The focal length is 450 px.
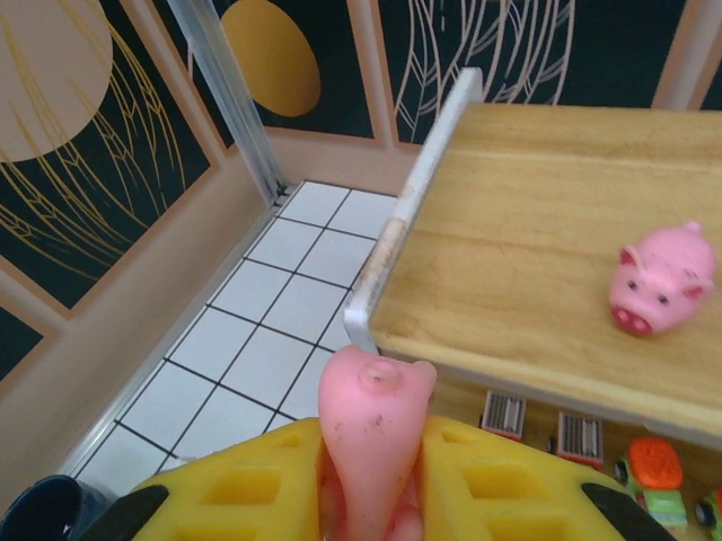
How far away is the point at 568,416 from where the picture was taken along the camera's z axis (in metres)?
0.297

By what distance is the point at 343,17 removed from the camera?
1.815 ft

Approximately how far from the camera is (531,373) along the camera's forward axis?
0.180m

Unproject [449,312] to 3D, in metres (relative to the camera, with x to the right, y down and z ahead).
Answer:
(0.041, 0.017, 0.206)

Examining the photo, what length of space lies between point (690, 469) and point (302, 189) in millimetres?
684

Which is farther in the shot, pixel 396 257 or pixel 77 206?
pixel 77 206

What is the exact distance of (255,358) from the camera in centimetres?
61.1

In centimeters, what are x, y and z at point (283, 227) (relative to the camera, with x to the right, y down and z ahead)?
(-13.2, -8.3, 76.8)

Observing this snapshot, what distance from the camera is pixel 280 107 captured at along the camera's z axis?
2.360 ft

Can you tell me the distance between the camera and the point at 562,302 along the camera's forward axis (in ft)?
0.647

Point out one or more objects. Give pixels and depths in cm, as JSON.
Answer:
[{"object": "held pig", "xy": [375, 413], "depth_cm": 7.8}, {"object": "shelf", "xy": [508, 214], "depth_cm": 23.6}]

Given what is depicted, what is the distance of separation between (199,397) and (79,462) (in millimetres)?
172

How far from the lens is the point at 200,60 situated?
0.660m

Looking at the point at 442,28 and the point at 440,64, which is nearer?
the point at 442,28

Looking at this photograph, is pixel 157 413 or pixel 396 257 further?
pixel 157 413

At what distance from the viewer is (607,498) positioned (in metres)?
0.059

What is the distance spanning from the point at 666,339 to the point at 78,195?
62.6 centimetres

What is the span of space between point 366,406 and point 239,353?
1.887 ft
